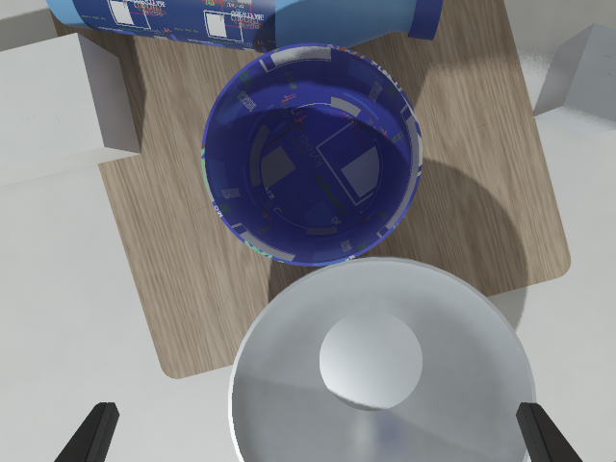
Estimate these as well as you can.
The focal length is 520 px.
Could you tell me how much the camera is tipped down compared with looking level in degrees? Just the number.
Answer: 84
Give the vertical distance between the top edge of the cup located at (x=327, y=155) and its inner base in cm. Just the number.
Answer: 10.1
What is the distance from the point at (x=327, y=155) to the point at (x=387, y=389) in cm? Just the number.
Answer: 15.0
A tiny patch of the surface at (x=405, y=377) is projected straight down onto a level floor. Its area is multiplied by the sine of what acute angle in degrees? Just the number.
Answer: 90
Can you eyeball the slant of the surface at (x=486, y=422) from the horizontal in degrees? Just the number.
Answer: 62
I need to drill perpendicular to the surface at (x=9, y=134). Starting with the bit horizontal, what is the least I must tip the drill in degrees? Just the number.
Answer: 90
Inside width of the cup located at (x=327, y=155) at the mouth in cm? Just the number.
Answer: 8.9
